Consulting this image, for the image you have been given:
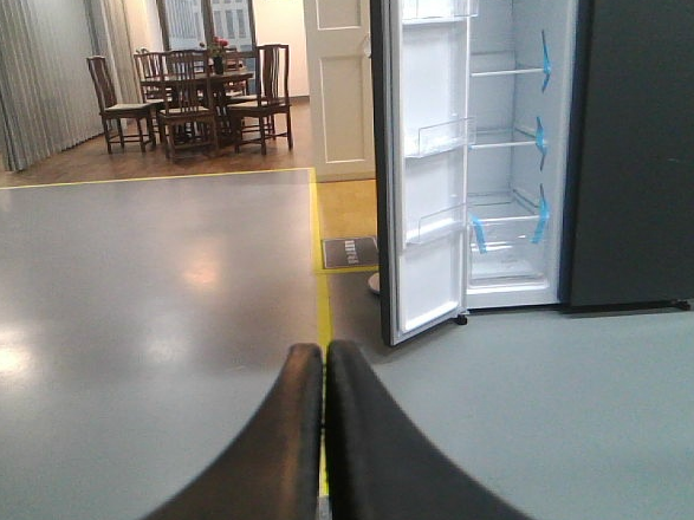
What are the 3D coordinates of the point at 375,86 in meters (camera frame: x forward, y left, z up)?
(1.643, -0.080, 0.490)

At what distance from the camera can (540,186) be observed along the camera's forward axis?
2196 mm

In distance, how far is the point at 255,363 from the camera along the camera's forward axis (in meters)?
1.949

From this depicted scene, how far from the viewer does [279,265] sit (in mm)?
2786

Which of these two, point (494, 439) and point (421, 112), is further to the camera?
point (421, 112)

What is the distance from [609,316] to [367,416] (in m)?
2.243

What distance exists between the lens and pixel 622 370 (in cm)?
179.9

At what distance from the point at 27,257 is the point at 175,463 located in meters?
2.158

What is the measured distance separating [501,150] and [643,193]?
60.8 cm

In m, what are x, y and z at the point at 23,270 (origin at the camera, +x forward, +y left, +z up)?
(2.950, 1.660, -0.052)

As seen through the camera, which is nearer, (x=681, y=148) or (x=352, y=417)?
(x=352, y=417)

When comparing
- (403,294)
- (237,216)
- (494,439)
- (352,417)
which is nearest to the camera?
(352,417)

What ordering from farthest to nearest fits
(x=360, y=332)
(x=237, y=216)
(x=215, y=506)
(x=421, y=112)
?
(x=237, y=216) > (x=360, y=332) > (x=421, y=112) > (x=215, y=506)

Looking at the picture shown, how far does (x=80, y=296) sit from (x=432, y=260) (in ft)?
5.281

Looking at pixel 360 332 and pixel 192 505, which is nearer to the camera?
pixel 192 505

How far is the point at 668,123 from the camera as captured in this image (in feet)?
6.285

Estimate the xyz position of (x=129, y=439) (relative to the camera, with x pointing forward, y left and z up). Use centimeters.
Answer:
(160.8, 59.9, -49.3)

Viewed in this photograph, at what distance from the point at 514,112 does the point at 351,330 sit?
3.618 feet

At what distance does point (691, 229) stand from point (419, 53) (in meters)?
1.146

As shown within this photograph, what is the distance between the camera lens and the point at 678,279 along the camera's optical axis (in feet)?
6.949

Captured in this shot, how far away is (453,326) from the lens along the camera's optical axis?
211.2cm

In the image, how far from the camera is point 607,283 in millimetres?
2106

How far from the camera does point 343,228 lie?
10.739 feet
